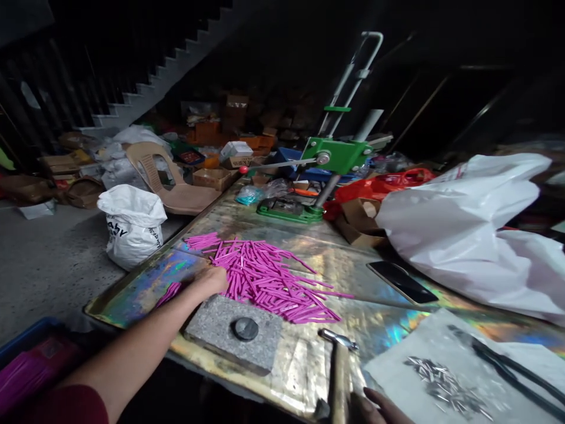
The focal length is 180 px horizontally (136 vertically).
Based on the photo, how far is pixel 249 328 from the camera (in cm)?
29.9

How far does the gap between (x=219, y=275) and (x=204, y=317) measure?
0.099m

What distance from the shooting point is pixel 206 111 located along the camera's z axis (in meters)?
3.655

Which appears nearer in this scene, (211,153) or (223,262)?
(223,262)

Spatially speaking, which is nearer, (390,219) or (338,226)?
(390,219)

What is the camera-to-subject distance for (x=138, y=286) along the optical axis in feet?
1.174

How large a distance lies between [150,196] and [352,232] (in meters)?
0.915

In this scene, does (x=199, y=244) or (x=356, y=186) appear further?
(x=356, y=186)

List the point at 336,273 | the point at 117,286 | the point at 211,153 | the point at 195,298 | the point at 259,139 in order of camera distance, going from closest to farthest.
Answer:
the point at 195,298 < the point at 117,286 < the point at 336,273 < the point at 211,153 < the point at 259,139

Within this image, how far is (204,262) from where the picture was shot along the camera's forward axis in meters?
0.482

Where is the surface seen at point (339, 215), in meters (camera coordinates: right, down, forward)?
(0.207, 0.019, 0.834)

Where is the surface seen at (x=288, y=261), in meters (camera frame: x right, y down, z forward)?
(0.013, 0.200, 0.594)

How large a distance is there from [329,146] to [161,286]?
73.3 cm

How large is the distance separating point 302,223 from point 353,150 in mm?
372

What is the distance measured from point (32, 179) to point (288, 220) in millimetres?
2157

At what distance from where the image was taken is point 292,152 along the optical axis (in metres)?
1.148

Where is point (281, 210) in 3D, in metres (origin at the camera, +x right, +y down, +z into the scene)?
(-0.010, -0.006, 0.799)

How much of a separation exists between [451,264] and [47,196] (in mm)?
2676

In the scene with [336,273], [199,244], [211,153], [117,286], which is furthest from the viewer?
[211,153]

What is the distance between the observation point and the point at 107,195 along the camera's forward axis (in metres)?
0.680

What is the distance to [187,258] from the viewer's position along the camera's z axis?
479mm

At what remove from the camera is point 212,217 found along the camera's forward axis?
0.709 meters

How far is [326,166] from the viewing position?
723mm
